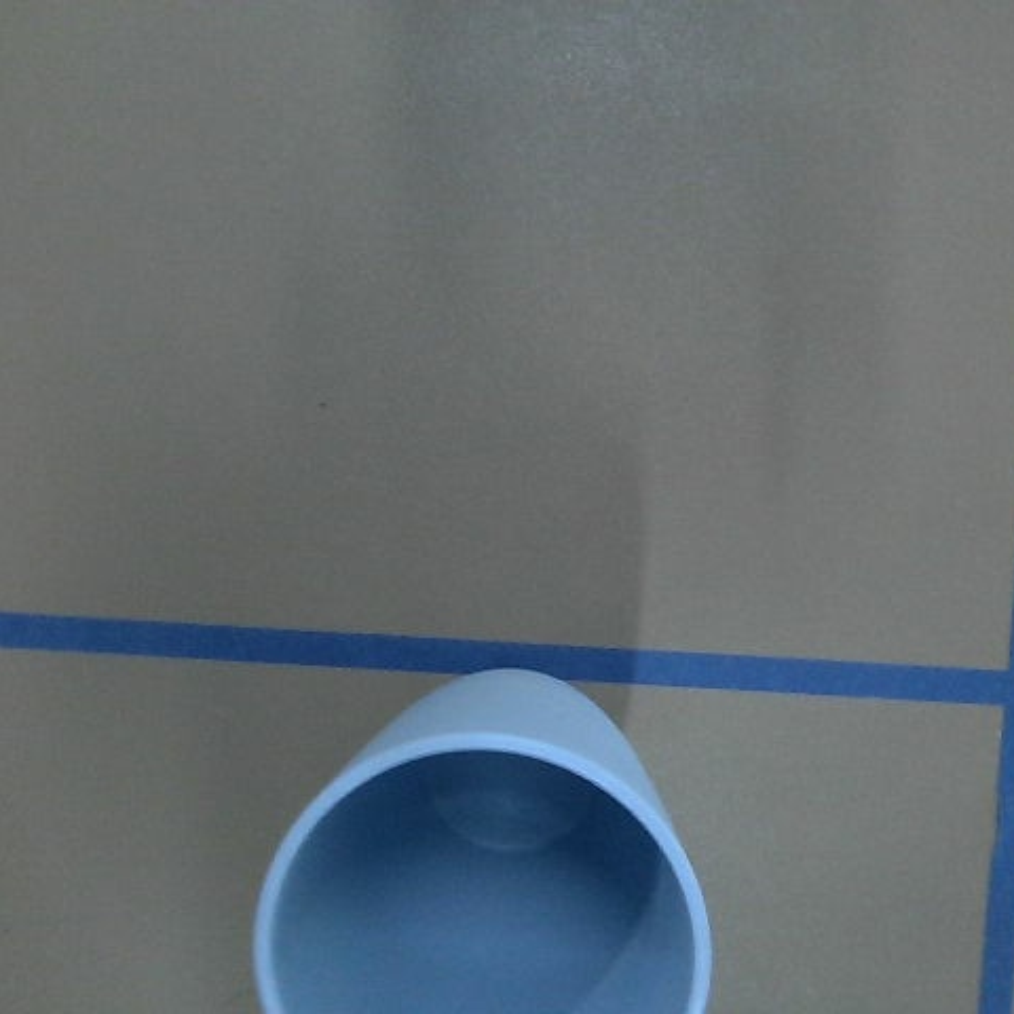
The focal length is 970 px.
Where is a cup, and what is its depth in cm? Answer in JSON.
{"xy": [493, 865], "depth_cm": 27.0}
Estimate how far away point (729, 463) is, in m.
0.271
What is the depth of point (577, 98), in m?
0.264
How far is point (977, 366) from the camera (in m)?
0.271
